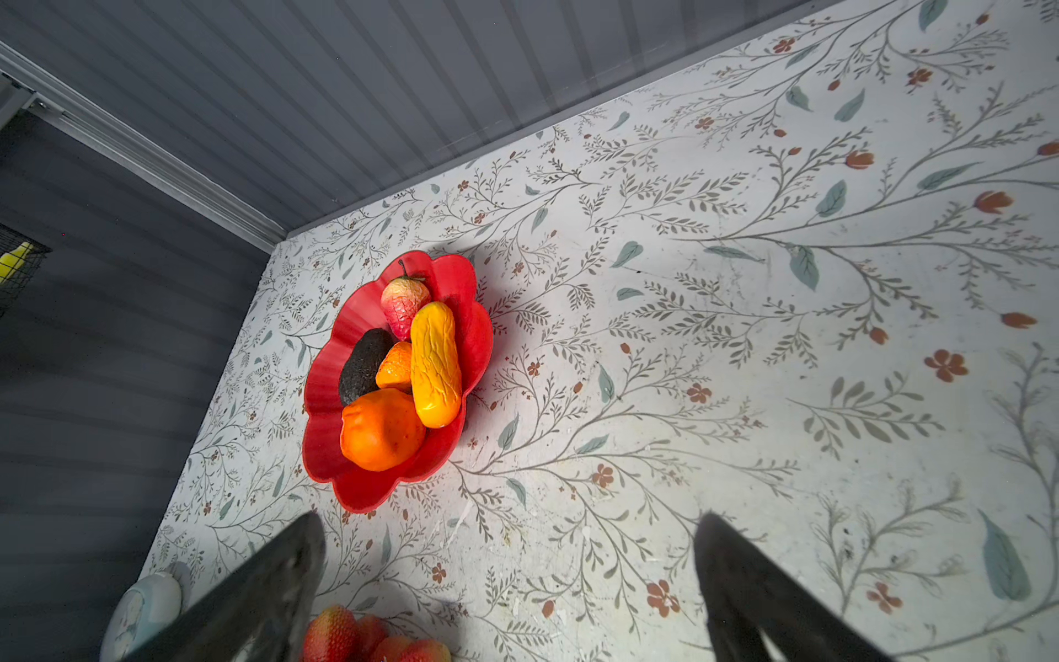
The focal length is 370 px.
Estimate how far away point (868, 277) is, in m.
0.244
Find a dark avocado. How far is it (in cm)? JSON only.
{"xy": [376, 341], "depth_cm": 42.2}
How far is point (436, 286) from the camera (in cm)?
42.3
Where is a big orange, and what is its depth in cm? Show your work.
Pixel: (384, 431)
Edge pixels: (365, 395), (394, 466)
Size in pixels = sqrt((394 - 365)**2 + (466 - 395)**2) = 77 px
Actual size ~ 6.6 cm
Depth = focal length * actual size / size in pixels = 370 * 6.6 / 77 = 31.7 cm
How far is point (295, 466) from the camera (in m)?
0.466
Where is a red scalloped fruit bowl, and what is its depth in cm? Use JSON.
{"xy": [362, 488], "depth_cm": 34.3}
